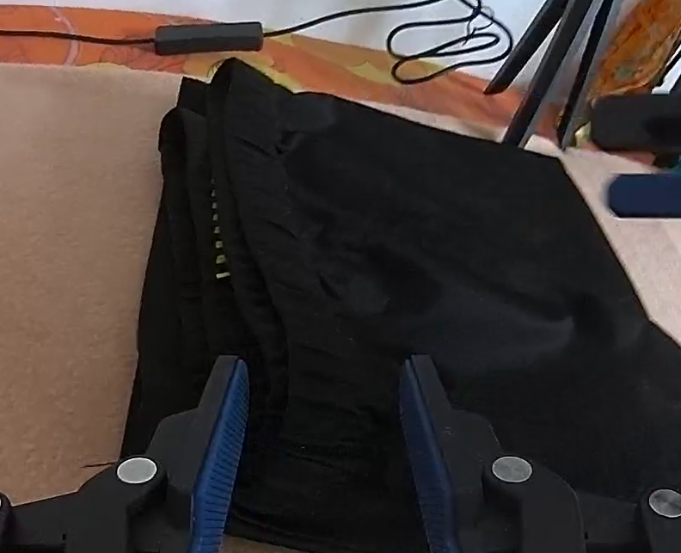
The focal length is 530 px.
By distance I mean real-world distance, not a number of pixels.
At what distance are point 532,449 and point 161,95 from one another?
0.825 feet

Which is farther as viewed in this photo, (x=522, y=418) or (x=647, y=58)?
(x=647, y=58)

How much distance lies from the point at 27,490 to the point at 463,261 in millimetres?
195

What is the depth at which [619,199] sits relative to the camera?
0.642 feet

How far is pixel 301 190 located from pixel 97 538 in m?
0.185

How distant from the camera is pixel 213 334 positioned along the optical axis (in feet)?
0.534

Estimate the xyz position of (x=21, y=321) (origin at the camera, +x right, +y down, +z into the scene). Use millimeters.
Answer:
(-110, 18, 160)

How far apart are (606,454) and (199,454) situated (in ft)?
0.570

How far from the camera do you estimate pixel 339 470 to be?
15.1 centimetres

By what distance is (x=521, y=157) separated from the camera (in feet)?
1.073

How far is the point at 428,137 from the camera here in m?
0.294

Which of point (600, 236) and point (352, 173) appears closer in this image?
point (352, 173)

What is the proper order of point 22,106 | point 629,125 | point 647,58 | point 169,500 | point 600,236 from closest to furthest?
point 169,500
point 629,125
point 22,106
point 600,236
point 647,58

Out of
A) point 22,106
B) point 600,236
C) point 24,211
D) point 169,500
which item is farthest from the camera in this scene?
point 600,236

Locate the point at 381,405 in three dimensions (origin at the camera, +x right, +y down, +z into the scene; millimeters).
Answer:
(13, 42, 167)

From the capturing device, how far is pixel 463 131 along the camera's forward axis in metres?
0.356

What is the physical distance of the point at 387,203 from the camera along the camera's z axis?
0.804ft

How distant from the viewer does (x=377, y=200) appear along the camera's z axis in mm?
244

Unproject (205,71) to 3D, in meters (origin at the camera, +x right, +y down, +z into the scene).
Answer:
(-0.084, -0.125, 0.302)

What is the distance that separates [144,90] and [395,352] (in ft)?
0.647

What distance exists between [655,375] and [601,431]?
61 mm

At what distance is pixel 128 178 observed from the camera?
0.220 m

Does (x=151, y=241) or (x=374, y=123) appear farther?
(x=374, y=123)
